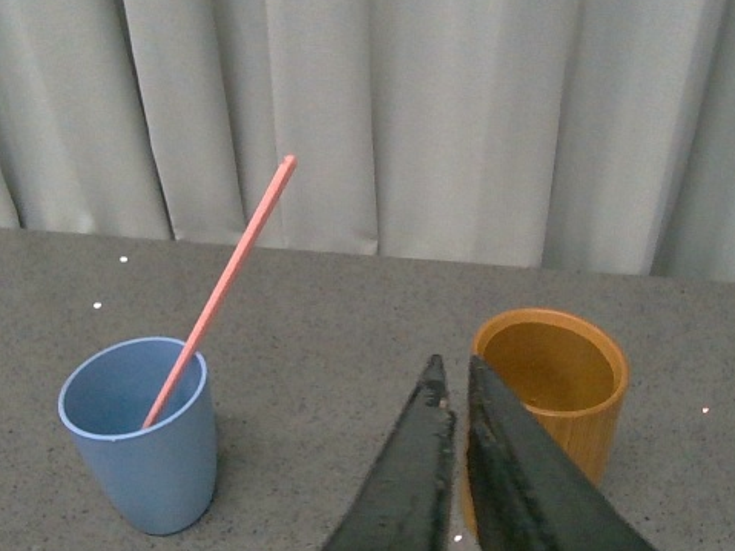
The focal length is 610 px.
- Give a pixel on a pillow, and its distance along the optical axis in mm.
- I can't tell, because I don't see any pillow.
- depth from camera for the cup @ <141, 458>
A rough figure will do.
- The cup @ <141, 458> sits about 323 millimetres away.
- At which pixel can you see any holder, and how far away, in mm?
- <551, 387>, 374 millimetres
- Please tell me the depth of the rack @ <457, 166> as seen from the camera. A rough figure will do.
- I don't see a rack.
